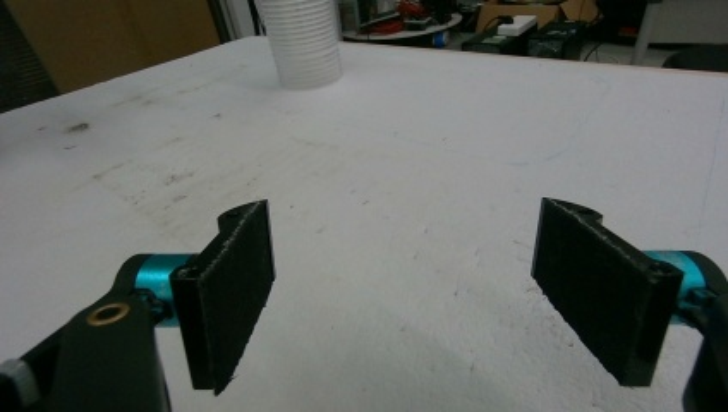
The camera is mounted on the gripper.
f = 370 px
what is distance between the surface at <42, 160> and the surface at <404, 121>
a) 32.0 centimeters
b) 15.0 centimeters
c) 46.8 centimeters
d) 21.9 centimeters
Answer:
a) 32.0 centimeters
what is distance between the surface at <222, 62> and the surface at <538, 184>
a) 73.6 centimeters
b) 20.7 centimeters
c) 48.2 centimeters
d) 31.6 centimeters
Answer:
c) 48.2 centimeters
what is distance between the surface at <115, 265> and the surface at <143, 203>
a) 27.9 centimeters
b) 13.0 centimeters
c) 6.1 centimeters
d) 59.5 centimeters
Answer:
c) 6.1 centimeters
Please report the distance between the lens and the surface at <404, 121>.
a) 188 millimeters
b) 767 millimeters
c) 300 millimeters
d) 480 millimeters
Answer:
c) 300 millimeters
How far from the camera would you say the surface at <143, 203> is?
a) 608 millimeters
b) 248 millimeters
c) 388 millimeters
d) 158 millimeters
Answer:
b) 248 millimeters
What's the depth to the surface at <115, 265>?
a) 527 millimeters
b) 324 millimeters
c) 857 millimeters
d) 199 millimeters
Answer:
d) 199 millimeters
